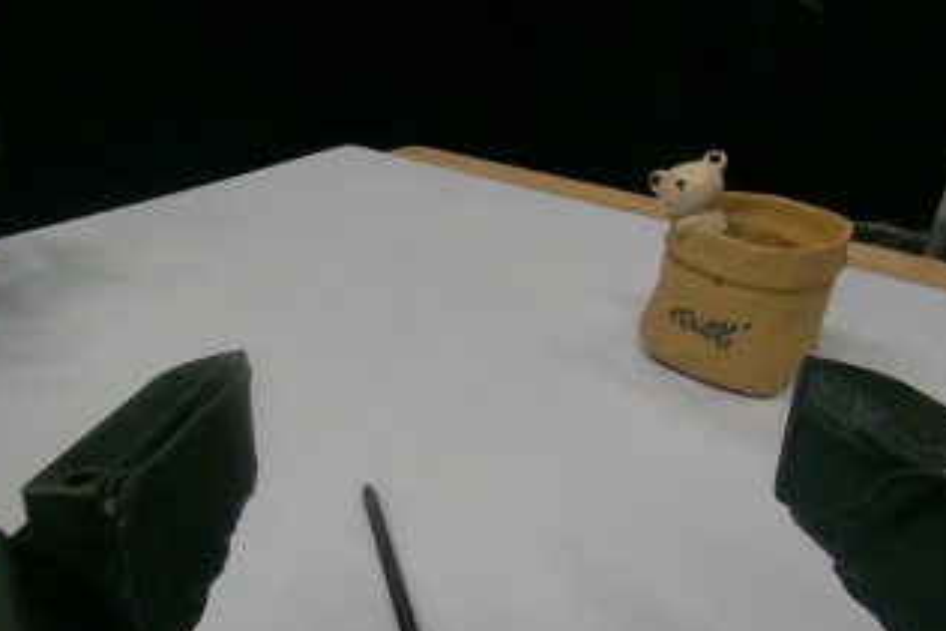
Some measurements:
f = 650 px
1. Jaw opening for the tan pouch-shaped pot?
2.9 inches.
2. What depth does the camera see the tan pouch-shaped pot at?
11.4 inches.
